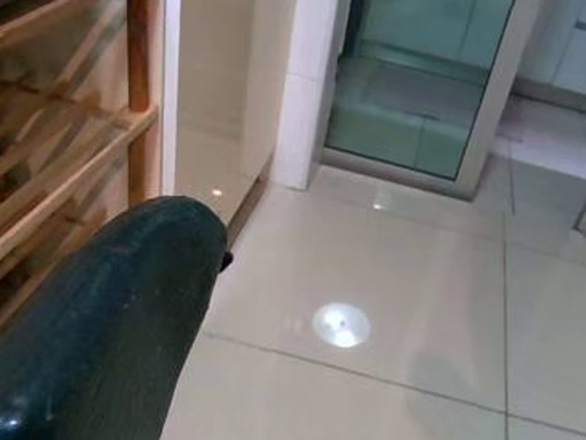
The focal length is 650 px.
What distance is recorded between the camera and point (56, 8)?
0.573 meters

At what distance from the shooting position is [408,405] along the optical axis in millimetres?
1007

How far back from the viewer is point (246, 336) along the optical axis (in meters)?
1.077

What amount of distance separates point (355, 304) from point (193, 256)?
1081 millimetres

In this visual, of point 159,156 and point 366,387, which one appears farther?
point 366,387

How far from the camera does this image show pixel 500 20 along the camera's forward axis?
1265 mm

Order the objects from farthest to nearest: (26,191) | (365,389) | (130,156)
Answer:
(365,389)
(130,156)
(26,191)

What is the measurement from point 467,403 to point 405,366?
0.374ft

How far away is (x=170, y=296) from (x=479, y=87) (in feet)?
4.471

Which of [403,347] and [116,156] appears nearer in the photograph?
[116,156]

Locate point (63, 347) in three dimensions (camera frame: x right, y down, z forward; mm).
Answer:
(-21, 12, 64)

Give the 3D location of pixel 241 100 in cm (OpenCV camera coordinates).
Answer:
(-8.2, -19.1, 104.1)

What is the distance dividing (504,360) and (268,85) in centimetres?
62.7

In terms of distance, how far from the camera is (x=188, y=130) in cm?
87.4

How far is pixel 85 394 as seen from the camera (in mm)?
64

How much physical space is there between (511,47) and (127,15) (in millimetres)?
824

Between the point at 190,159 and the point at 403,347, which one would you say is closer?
the point at 190,159

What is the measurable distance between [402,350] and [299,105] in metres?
0.514

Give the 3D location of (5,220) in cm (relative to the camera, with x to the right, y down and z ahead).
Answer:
(-26.8, -0.1, 64.9)

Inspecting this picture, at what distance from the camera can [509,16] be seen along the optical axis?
4.048 feet

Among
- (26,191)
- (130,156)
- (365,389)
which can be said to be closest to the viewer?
(26,191)

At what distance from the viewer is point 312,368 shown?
3.421 feet

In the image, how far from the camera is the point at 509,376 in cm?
106.5
